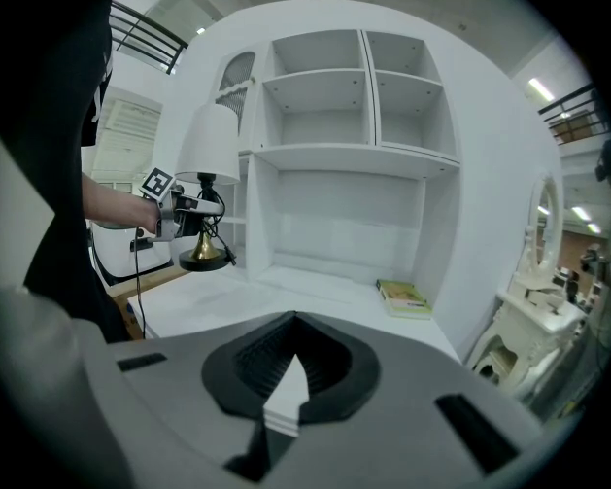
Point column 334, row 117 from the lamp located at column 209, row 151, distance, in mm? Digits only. 618
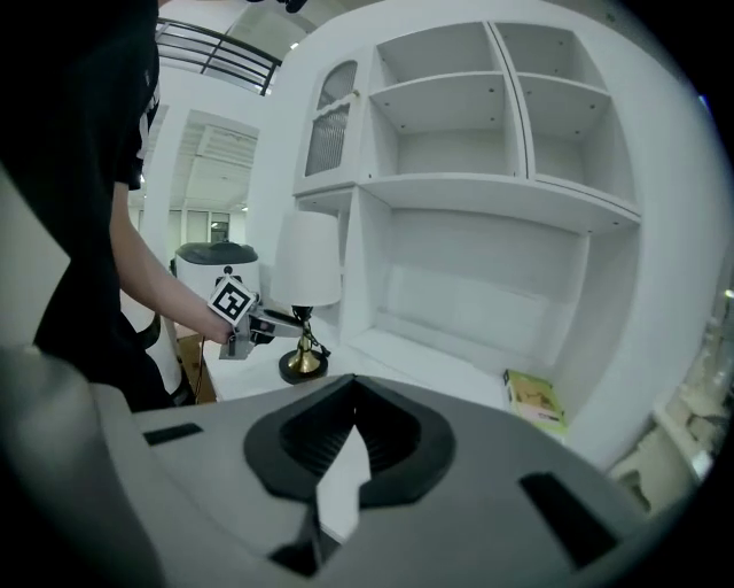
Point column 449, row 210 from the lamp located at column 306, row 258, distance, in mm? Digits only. 500
